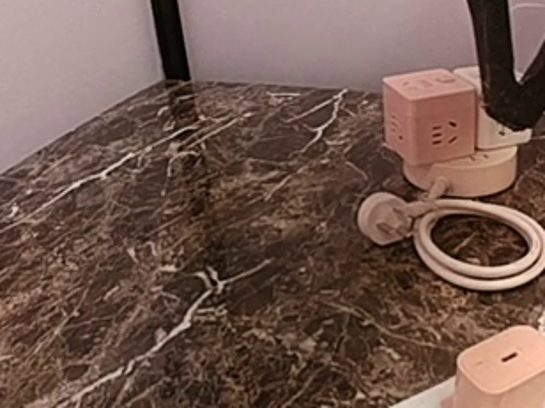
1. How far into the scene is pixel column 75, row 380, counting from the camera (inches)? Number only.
13.8
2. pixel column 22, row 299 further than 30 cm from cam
yes
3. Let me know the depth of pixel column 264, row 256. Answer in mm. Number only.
442
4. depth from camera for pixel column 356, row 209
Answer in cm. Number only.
48.7
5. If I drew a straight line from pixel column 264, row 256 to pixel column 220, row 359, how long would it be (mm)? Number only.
107
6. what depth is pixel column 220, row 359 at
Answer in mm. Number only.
353
